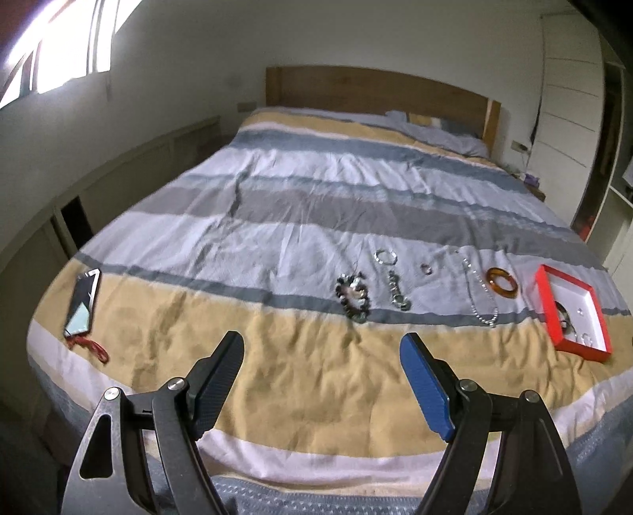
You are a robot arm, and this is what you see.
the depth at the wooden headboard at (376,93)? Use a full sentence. From the lens, the wooden headboard at (376,93) is about 55.3 inches away.
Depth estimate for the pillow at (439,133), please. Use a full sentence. Relative to the camera, the pillow at (439,133) sits at a depth of 52.1 inches.
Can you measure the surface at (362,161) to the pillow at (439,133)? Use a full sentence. A straight line from the surface at (362,161) to the pillow at (439,133) would be 37.3 inches long.
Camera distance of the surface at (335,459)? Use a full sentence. The camera's distance to the surface at (335,459) comes out to 7.1 inches.
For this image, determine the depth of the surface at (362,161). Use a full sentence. The photo places the surface at (362,161) at a depth of 33.6 inches.
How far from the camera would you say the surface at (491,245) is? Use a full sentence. From the look of it, the surface at (491,245) is 18.4 inches from the camera.
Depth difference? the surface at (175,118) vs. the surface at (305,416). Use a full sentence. The surface at (175,118) is more remote from the camera than the surface at (305,416) by 37.8 inches.
